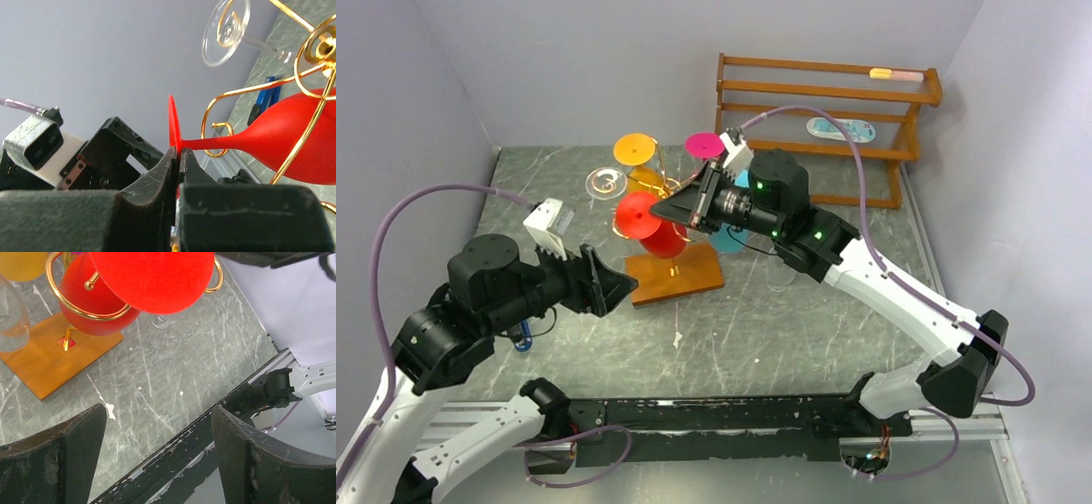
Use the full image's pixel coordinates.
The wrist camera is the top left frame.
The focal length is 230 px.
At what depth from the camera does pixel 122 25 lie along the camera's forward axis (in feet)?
1.88

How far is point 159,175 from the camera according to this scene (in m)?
0.10

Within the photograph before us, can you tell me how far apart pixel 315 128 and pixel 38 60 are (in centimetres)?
61.4

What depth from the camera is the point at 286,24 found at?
0.58m

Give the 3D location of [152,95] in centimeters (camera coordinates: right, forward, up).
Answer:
(-4.5, 67.5, 9.0)

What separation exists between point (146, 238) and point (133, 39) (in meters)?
0.60

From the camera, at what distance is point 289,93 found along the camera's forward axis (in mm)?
532

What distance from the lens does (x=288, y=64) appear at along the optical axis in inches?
21.71

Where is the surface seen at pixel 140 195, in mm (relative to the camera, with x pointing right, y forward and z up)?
(-9, 76, -23)

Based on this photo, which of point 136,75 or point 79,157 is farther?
point 136,75

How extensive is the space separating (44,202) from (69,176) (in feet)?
0.78

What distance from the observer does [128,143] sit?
10.90 inches

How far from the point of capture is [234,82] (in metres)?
0.70

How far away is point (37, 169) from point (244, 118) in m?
0.56

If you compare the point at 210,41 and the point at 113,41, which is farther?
the point at 113,41

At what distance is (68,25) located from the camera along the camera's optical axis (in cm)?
55.0

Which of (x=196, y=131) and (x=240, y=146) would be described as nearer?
(x=240, y=146)
